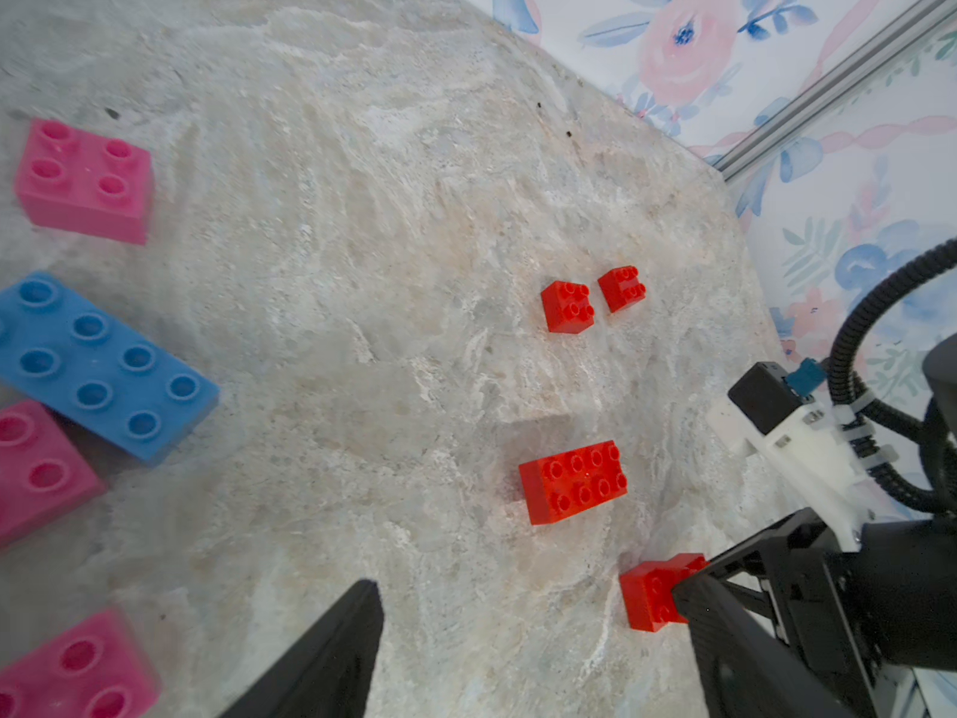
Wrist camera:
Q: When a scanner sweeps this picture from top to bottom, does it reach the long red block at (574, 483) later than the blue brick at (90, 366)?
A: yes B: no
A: A: yes
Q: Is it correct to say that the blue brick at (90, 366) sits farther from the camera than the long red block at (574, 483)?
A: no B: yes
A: A: no
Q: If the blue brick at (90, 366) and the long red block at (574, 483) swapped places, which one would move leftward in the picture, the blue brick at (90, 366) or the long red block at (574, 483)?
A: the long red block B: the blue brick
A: A: the long red block
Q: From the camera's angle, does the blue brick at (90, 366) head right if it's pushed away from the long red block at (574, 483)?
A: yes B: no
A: B: no
